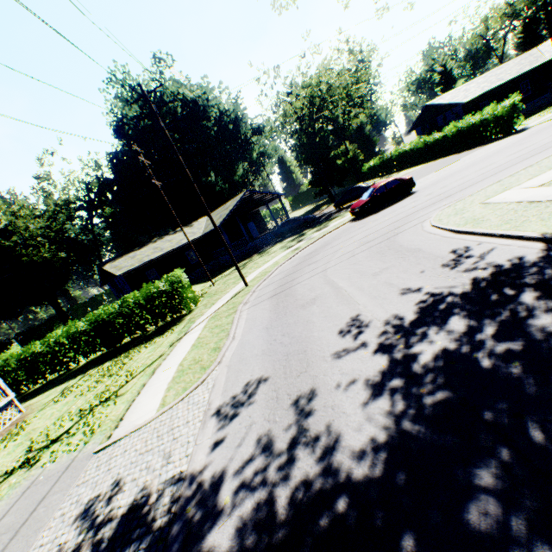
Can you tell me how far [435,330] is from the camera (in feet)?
17.9

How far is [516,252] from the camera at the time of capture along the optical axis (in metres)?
6.76

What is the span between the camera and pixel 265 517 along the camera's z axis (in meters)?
3.65

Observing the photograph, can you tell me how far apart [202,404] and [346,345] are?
385 centimetres

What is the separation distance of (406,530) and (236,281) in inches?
689

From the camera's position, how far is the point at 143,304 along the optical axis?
1733 centimetres

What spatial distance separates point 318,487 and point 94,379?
13946mm

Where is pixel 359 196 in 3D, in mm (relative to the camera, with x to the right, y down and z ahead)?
(8844, -8478, 29328)

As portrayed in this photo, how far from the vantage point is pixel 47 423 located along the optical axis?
1109 centimetres

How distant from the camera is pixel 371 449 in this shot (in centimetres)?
383

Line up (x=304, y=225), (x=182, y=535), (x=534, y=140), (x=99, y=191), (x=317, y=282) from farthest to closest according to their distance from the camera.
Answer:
(x=99, y=191) > (x=304, y=225) > (x=534, y=140) > (x=317, y=282) > (x=182, y=535)

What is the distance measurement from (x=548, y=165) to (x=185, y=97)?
167 feet

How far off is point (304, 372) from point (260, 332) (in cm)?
344

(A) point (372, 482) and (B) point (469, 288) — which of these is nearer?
(A) point (372, 482)

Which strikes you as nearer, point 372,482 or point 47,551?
point 372,482

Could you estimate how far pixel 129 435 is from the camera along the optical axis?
23.5 ft

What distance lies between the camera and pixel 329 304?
29.6 feet

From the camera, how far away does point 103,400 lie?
10445 mm

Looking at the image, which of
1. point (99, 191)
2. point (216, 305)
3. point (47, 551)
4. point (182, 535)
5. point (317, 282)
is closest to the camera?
point (182, 535)

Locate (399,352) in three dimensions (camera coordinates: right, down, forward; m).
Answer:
(2.41, 1.49, 5.37)

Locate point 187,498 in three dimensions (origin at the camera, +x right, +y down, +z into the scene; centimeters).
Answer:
(-144, 362, 450)

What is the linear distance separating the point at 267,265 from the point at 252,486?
16357 mm

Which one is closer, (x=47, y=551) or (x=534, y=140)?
(x=47, y=551)
